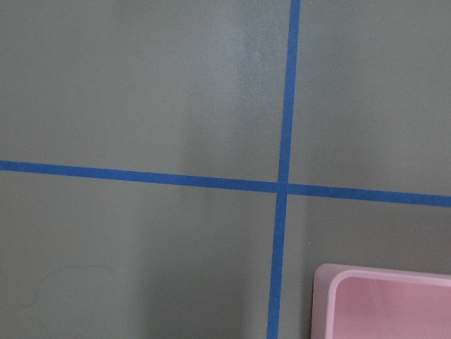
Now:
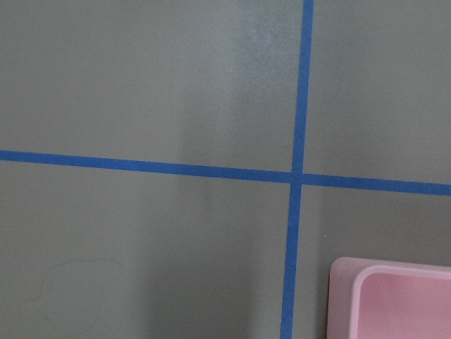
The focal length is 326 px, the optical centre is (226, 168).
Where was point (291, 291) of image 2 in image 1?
[277, 296]
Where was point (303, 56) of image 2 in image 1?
[289, 73]
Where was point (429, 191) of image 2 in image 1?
[408, 200]
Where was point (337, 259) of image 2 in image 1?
[320, 265]
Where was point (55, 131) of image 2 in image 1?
[53, 142]
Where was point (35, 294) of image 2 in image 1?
[31, 299]
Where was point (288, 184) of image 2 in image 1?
[274, 194]
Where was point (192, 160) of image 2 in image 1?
[183, 171]
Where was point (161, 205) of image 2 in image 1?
[154, 214]
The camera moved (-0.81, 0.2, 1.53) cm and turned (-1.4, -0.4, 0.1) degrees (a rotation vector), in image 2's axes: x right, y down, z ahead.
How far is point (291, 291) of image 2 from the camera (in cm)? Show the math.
Match in image 1: (277, 296)
Lens distortion: small
With the camera's turn undone = (277, 296) rotated by (1.4, 0.4, -0.1) degrees = (279, 287)
Parallax in x = 279 - 291 = -12 px
Pixels from centre = 279 - 226 = 53 px
Depth = (focal length * move right - pixels from centre * move ahead) / parallax = (326 * (-0.81) - 53 * 1.53) / (-12) = (-264.06 - 81.09) / (-12) = -345.15 / (-12) = 28.8 cm
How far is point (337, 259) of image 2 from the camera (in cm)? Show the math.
Match in image 1: (320, 265)
Lens distortion: small
With the camera's turn undone = (320, 265) rotated by (1.4, 0.4, -0.1) degrees = (322, 256)
Parallax in x = 322 - 337 = -15 px
Pixels from centre = 322 - 226 = 96 px
Depth = (focal length * move right - pixels from centre * move ahead) / parallax = (326 * (-0.81) - 96 * 1.53) / (-15) = (-264.06 - 146.88) / (-15) = -410.94 / (-15) = 27.4 cm
